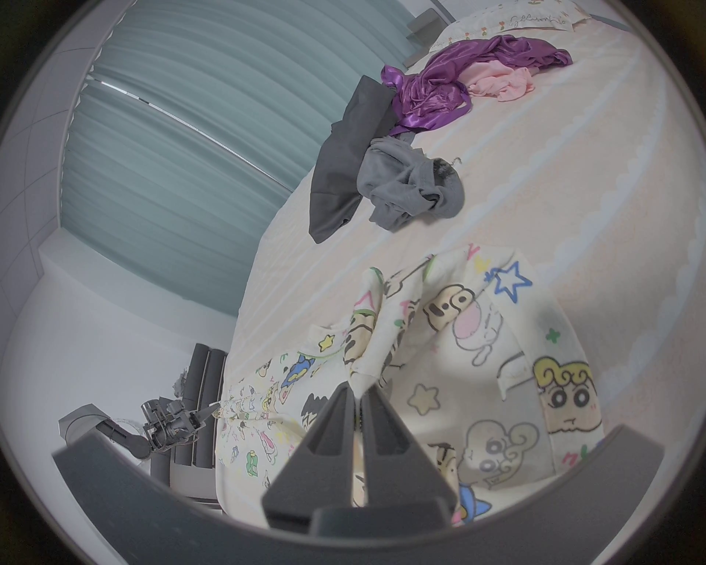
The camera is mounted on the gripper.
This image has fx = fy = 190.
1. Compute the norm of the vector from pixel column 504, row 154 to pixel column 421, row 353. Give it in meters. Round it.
About 0.21 m apart.
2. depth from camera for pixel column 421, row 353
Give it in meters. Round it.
About 0.13 m from the camera.
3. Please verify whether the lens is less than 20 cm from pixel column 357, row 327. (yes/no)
yes
